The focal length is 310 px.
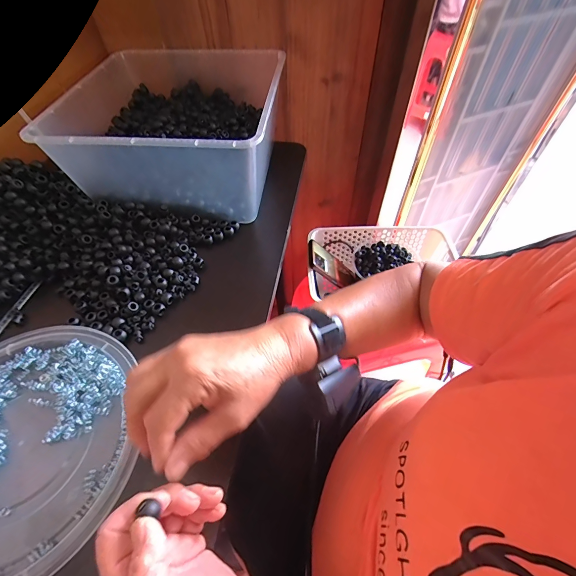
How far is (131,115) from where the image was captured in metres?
0.523

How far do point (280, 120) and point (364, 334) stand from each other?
1.775ft

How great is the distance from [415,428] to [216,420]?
147 millimetres

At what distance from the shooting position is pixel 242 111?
58.6 cm

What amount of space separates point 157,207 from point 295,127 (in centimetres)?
38.3

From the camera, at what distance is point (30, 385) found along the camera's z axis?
0.334 meters

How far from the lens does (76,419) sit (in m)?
0.310

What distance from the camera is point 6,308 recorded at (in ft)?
1.305

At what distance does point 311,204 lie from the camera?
0.847 m

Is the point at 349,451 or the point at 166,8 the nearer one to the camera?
the point at 349,451

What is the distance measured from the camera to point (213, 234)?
458 mm

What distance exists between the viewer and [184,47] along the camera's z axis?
554mm

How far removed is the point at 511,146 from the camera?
2.820 ft

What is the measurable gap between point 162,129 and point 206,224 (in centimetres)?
16.5

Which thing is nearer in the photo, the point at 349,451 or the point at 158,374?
the point at 158,374

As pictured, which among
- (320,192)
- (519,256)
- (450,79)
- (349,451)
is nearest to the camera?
(519,256)

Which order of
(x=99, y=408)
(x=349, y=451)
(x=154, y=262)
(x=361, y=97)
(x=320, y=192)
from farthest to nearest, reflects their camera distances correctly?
(x=320, y=192) → (x=361, y=97) → (x=154, y=262) → (x=349, y=451) → (x=99, y=408)

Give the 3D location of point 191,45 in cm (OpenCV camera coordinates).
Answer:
(-17.0, -42.7, 55.1)

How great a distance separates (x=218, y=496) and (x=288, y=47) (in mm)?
694

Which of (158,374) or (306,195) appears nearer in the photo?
(158,374)

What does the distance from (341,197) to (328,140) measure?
0.158 meters

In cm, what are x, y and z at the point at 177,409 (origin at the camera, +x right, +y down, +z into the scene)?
(-7.5, 8.3, 21.4)

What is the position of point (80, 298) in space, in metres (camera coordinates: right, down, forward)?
(-0.261, 0.013, 0.395)
